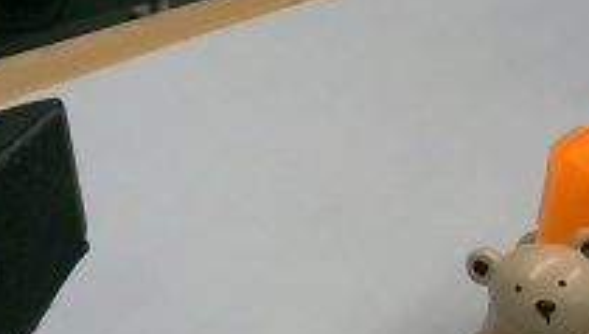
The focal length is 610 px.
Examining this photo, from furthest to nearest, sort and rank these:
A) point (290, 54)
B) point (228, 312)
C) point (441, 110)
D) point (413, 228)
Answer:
1. point (290, 54)
2. point (441, 110)
3. point (413, 228)
4. point (228, 312)

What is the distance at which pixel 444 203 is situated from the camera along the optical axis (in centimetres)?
32.2

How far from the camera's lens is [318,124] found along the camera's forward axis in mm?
382

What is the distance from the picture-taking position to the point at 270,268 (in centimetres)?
28.5

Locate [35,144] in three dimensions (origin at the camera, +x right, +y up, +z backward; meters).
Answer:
(-0.028, 0.003, -0.068)

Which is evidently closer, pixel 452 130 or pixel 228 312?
pixel 228 312

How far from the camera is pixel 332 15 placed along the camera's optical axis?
0.519 m

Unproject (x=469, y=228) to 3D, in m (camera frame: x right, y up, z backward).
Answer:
(0.090, -0.031, -0.307)

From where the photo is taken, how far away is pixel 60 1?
80.84 inches

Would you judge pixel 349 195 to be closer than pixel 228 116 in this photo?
Yes

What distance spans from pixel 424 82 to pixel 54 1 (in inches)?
75.26

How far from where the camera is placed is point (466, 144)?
367mm

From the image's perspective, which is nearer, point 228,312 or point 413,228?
point 228,312

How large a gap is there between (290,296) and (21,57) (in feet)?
1.083

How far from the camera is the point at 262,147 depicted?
0.361 metres

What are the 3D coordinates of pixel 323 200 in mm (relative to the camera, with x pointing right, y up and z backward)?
(16, -18, -324)

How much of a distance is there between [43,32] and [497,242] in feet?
6.133

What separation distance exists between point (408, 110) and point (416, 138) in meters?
0.032

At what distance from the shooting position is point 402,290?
274mm

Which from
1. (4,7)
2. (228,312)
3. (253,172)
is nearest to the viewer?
(228,312)

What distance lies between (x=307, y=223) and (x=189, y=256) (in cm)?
6.0

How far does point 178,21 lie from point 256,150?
234mm

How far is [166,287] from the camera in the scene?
10.85 inches
